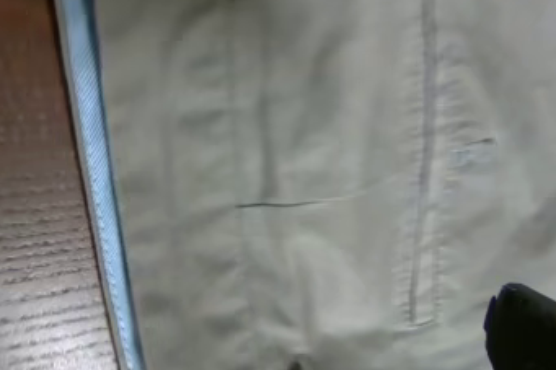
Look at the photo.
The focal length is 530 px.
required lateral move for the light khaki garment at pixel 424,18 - Right
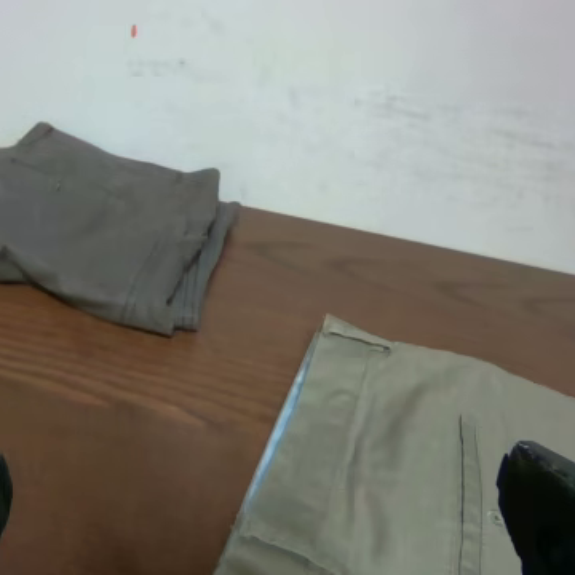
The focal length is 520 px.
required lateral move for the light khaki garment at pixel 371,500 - Right
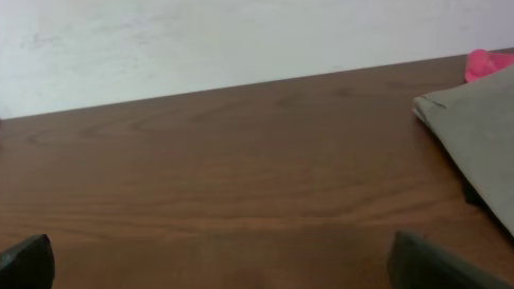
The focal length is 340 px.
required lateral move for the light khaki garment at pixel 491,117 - Right
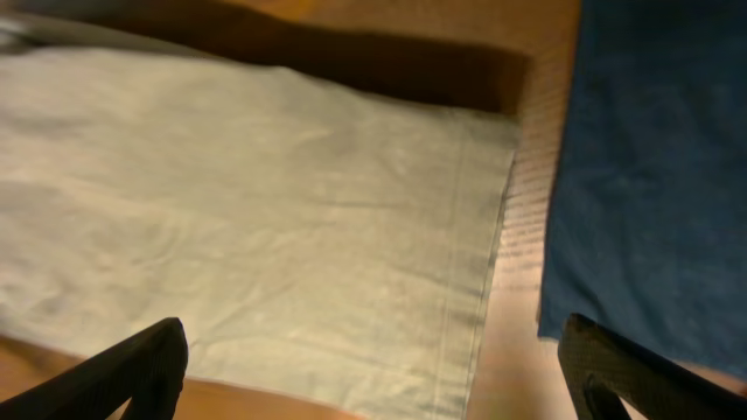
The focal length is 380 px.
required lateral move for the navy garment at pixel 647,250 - Right
